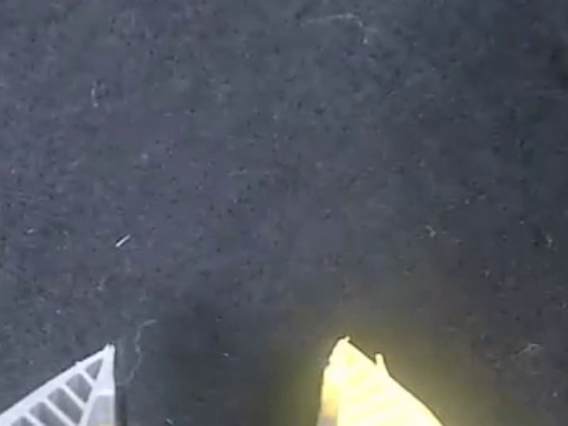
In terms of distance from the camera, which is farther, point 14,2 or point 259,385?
point 259,385

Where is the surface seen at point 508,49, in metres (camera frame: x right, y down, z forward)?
(0.040, -0.029, 0.137)

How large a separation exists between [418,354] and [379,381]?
1.28 inches

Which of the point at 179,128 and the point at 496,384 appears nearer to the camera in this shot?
the point at 179,128

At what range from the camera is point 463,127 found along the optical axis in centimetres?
13.9

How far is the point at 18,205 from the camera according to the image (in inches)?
5.04

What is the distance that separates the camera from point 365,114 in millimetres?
135

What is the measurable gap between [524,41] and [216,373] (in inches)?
3.30

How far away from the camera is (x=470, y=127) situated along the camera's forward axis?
139 millimetres

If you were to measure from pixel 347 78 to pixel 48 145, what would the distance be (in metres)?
0.055

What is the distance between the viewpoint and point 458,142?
0.140 m

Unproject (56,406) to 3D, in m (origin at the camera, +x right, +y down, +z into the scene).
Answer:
(-0.033, 0.028, 0.101)

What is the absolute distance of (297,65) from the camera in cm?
13.0

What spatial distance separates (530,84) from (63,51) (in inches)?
3.30

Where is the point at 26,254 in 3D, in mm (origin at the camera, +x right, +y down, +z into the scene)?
(-48, 8, 131)

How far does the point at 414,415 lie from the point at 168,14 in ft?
0.253

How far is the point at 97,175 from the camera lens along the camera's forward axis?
12.9cm

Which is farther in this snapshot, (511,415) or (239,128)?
(511,415)

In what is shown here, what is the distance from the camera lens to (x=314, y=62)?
0.429 ft

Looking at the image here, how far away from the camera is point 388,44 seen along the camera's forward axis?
132 millimetres

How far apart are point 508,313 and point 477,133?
0.038 meters
